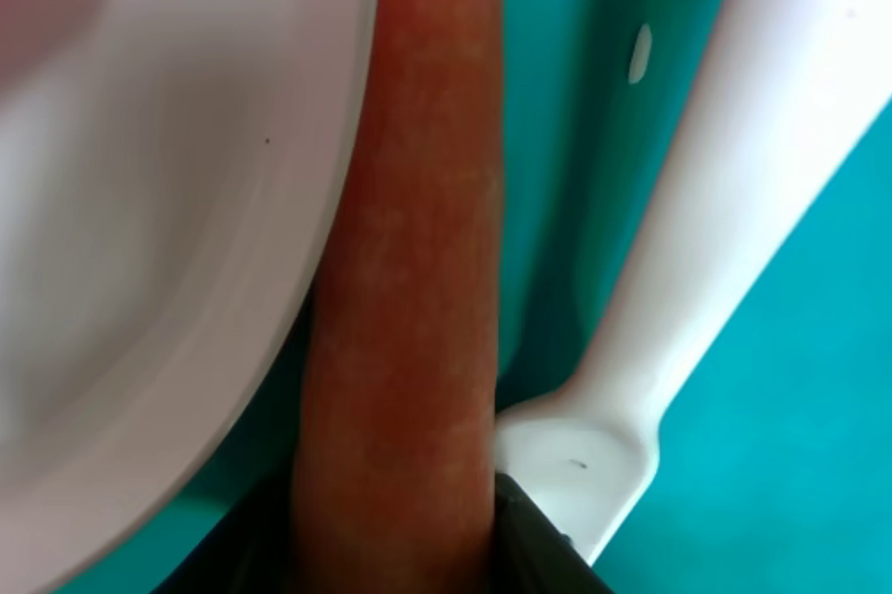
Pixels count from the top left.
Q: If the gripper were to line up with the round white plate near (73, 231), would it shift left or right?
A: left
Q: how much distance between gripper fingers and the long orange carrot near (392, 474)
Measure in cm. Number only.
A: 2.8
